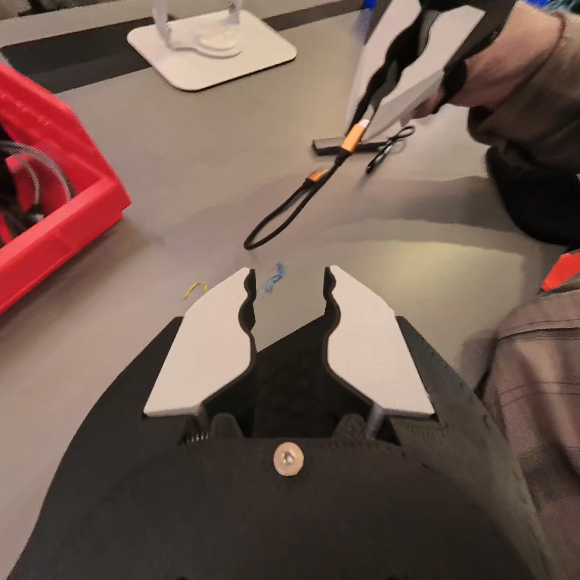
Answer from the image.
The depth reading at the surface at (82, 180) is 236 mm.
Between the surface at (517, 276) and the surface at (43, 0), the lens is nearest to the surface at (517, 276).
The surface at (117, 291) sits 223 mm from the camera.
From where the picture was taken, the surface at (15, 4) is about 1538 mm away.
